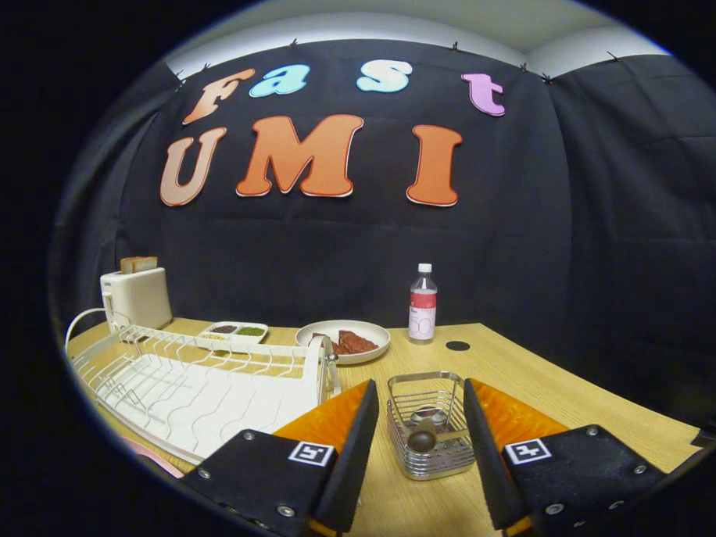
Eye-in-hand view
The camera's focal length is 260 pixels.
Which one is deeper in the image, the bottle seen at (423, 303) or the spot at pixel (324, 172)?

the spot at pixel (324, 172)

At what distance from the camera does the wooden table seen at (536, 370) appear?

approximately 331 millimeters

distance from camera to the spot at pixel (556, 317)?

approximately 646 millimeters

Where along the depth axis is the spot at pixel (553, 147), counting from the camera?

approximately 606 millimeters

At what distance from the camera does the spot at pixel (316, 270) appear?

approximately 669 millimeters

